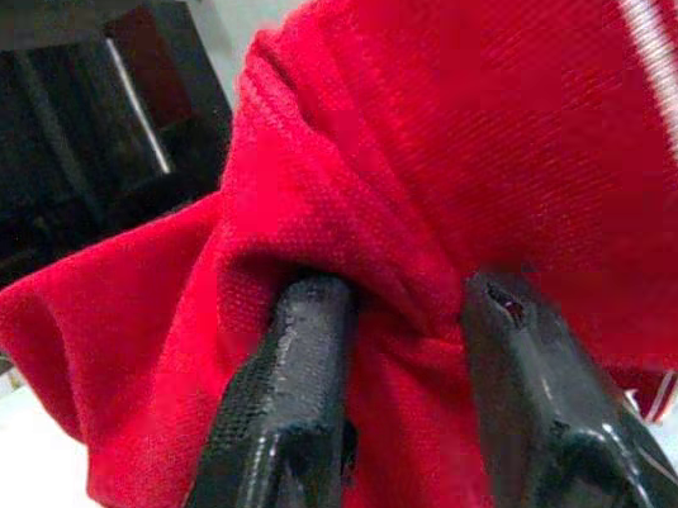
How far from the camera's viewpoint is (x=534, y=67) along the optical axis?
0.076 meters

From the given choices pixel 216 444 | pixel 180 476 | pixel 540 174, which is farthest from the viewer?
pixel 180 476

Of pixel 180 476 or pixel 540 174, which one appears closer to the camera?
pixel 540 174

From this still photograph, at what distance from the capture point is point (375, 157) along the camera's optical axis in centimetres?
8.7

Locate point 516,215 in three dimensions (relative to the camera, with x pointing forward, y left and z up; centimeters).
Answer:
(8.9, -3.1, 0.7)

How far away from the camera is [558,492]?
5.9cm

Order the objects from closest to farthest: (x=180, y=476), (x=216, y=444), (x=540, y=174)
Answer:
(x=216, y=444) < (x=540, y=174) < (x=180, y=476)

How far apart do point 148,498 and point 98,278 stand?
5.1 centimetres

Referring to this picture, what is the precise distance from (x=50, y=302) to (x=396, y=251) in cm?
8.5

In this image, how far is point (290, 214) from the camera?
0.082m

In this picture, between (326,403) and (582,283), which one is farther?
(582,283)

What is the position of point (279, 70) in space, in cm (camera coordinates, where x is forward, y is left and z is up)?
(9.2, 1.1, 3.3)

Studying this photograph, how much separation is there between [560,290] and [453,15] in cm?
5.1

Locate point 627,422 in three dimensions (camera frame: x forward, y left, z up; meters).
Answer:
(0.059, -0.034, -0.020)

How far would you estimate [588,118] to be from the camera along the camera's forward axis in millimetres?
75

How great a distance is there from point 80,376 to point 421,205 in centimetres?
9.5

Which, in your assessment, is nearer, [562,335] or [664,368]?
[562,335]

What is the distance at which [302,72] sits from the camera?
8.9 centimetres

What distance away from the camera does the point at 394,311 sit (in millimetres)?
94

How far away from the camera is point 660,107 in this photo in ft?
0.226

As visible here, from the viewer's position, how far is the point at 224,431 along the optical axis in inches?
2.42

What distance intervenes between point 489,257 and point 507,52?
34 mm
